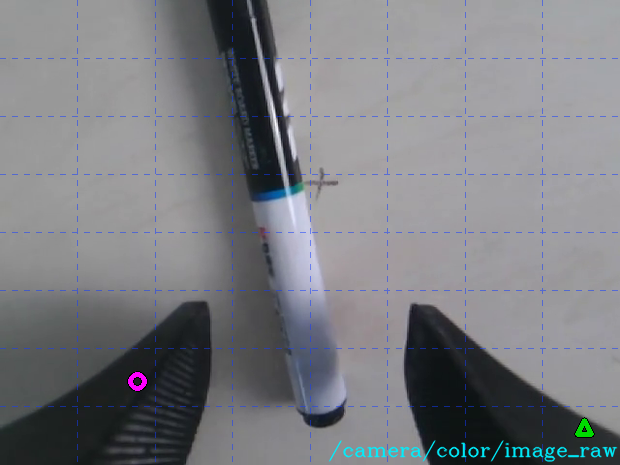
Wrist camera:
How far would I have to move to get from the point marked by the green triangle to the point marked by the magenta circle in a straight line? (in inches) 2.7 inches
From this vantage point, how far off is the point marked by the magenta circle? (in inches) 3.1 inches
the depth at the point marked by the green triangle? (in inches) 2.7 inches
